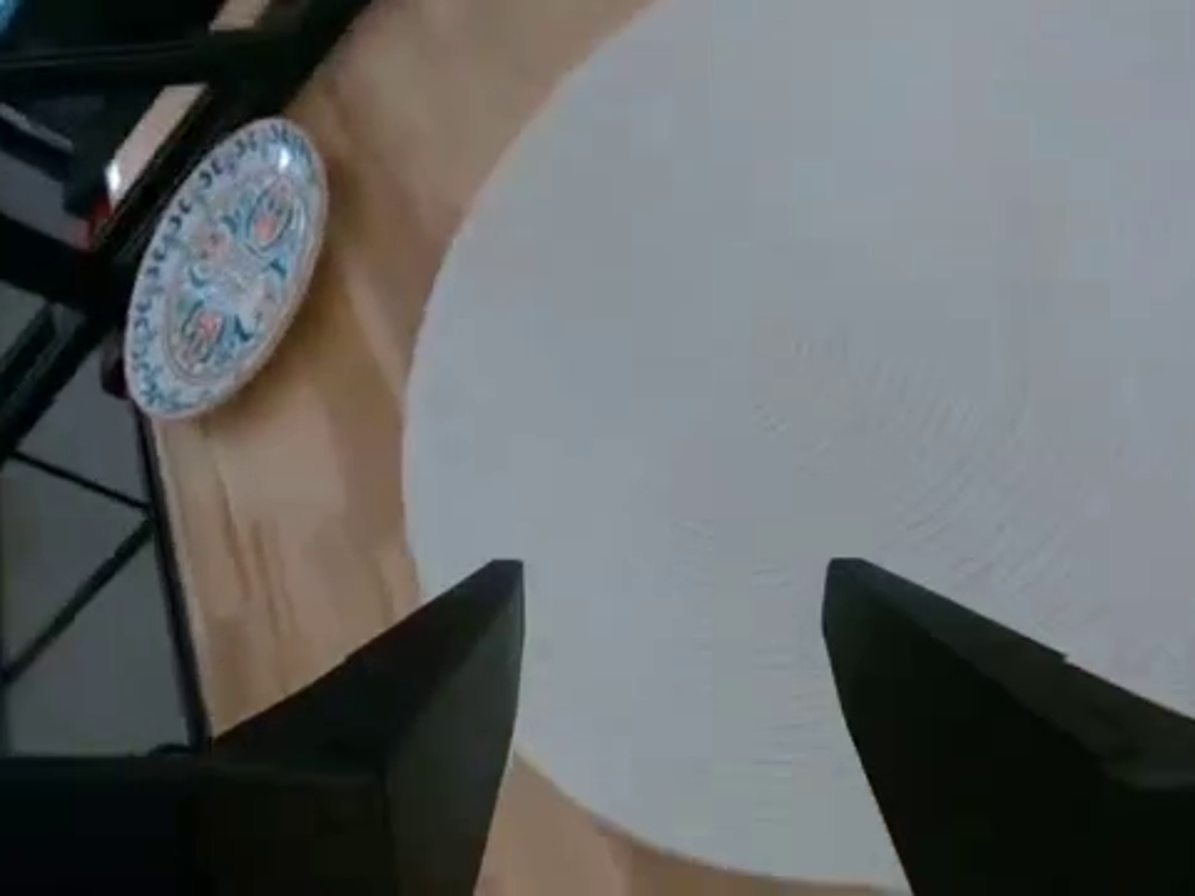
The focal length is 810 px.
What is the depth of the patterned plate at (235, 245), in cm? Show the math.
Actual size ≈ 20.2 cm
Edges: (153, 415), (296, 128)
Size in pixels = √((296 - 153)² + (415 - 128)²) = 321 px
Distance from the camera = focal length · actual size / size in pixels = 810 · 20.2 / 321 = 51.0 cm
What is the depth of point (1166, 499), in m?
0.216
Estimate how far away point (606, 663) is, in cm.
29.8
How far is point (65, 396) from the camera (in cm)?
66.9
